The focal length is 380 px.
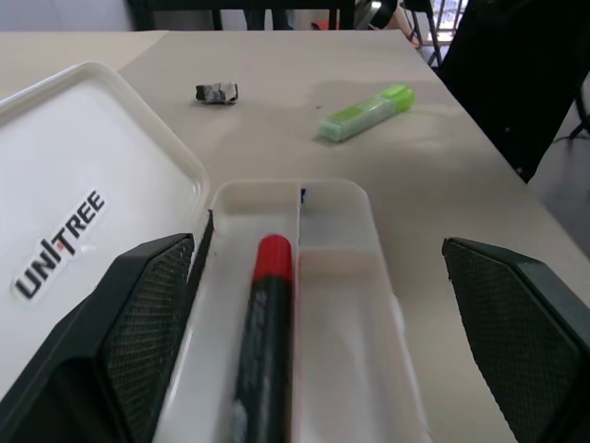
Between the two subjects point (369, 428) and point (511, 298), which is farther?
point (369, 428)

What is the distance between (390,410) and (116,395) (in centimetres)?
9.0

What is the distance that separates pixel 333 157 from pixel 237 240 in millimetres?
110

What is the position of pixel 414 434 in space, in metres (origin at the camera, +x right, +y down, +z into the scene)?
(0.036, 0.065, 0.111)

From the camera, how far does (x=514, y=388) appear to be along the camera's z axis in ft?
0.230

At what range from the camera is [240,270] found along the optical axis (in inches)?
6.66

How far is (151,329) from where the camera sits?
73 mm

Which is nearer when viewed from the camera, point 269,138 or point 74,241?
point 74,241

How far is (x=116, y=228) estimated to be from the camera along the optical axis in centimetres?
13.8

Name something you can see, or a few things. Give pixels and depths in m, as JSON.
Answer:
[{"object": "pale-green highlighter", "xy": [366, 111], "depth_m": 0.302}]

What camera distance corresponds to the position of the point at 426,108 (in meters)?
0.335

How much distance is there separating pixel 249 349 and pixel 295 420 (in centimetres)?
2.7

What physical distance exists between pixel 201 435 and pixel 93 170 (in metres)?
0.101

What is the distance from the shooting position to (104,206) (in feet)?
0.450

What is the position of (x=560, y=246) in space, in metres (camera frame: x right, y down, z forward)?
(0.134, 0.013, 0.187)

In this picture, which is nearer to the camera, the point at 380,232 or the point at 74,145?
the point at 74,145

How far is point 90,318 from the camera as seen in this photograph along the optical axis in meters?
0.061

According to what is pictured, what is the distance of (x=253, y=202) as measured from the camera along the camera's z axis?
0.206 meters
